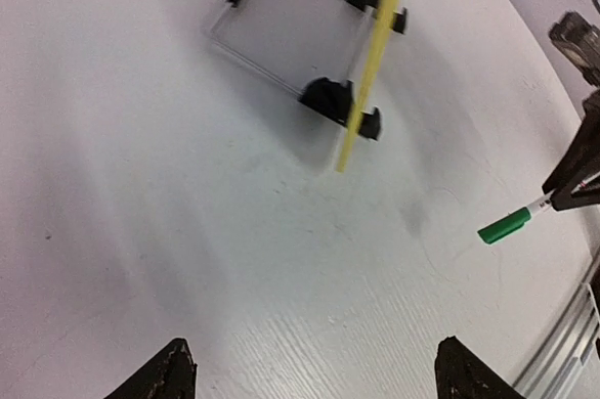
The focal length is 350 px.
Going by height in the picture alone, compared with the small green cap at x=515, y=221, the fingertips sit lower.
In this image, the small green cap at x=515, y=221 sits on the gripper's right.
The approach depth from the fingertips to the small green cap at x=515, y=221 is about 13 centimeters.
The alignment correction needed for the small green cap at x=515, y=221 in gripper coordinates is 14 centimeters right and 4 centimeters down.
